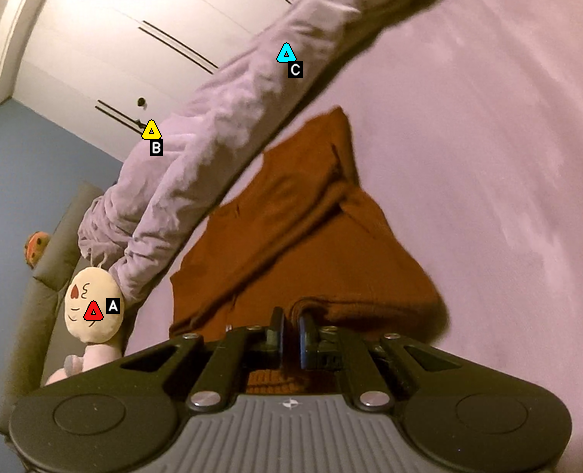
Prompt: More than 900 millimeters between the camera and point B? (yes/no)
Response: yes

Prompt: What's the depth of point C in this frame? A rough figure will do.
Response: 458 millimeters

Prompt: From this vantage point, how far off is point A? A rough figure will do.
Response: 734 millimeters

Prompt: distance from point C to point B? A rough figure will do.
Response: 2111 millimeters

